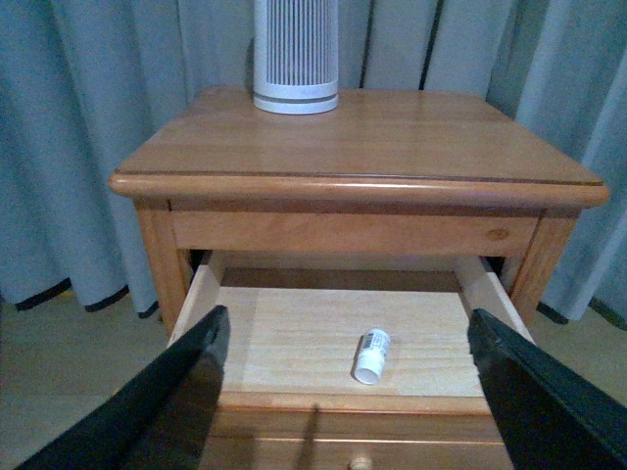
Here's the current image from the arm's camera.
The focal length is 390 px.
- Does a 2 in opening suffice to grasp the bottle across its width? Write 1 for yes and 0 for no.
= 1
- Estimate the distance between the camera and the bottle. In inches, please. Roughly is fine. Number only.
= 16
